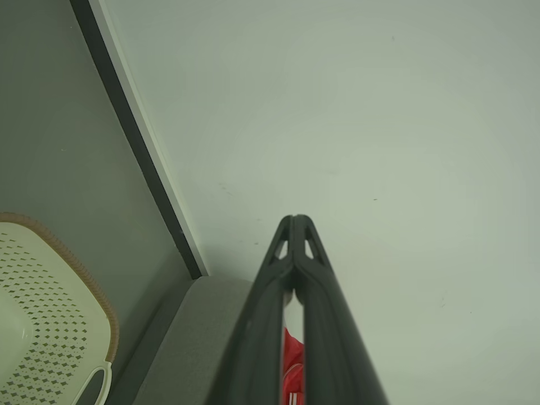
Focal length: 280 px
(1) For the spot at pixel [335, 26] and the spot at pixel [135, 254], which is farther from the camera? Tell me briefly.
Solution: The spot at pixel [135, 254] is the farther one.
(2) How far does the camera sit from the spot at pixel [378, 89]? Answer in m. Tell me briefly.
Solution: Around 0.544 m.
(3) How far is the spot at pixel [131, 290] from me, looking through this camera? Answer in m. Tell me briefly.
Solution: About 0.701 m from the camera.
